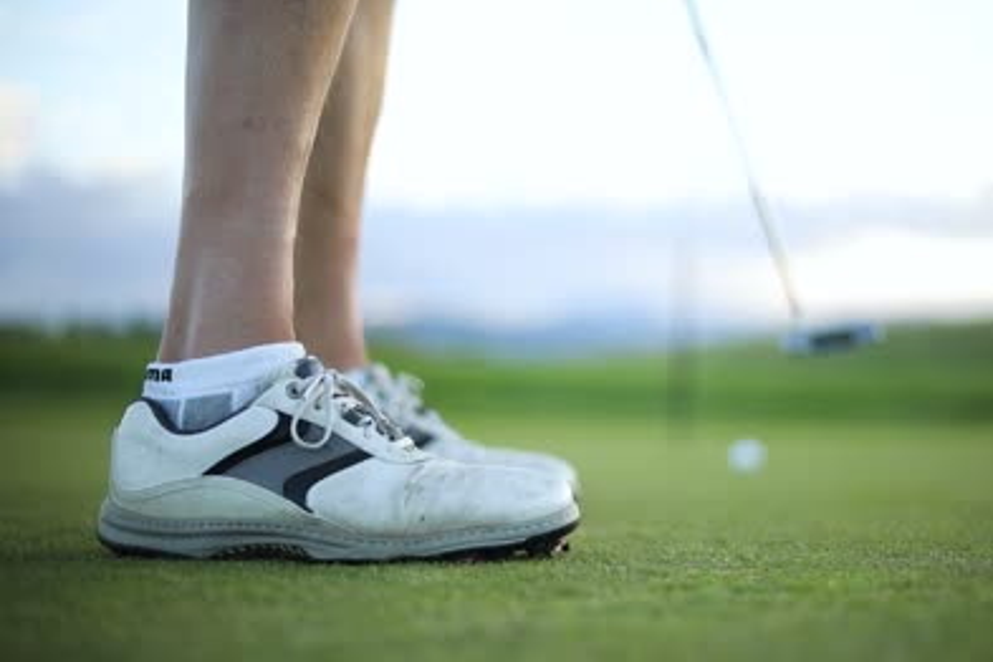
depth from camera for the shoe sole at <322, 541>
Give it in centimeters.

about 116.8 centimeters

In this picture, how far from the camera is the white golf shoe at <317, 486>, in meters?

about 1.172 meters

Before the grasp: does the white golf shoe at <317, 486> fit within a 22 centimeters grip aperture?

yes

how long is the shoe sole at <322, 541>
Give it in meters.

about 0.290 meters

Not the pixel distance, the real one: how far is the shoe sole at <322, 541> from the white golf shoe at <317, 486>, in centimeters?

about 3.4 centimeters

